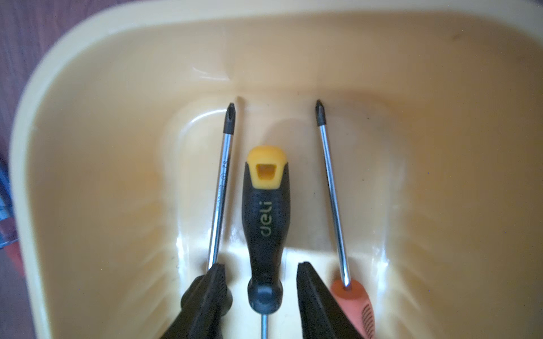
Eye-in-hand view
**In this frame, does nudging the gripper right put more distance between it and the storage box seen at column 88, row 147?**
Yes.

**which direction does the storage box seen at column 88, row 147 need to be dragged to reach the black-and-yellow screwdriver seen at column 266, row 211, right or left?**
Right.

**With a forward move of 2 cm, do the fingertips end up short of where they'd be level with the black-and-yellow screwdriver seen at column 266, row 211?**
No.

